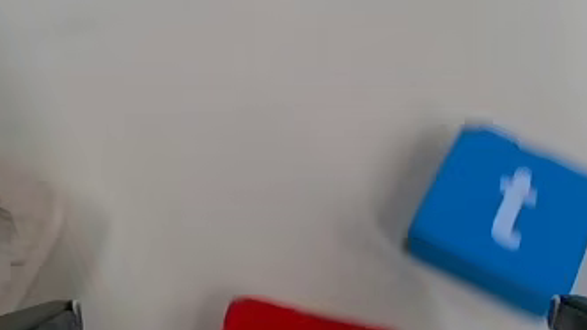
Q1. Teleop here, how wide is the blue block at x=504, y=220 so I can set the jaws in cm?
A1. Roughly 3.2 centimeters

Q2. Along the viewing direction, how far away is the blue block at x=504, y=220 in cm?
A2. Roughly 13.7 centimeters

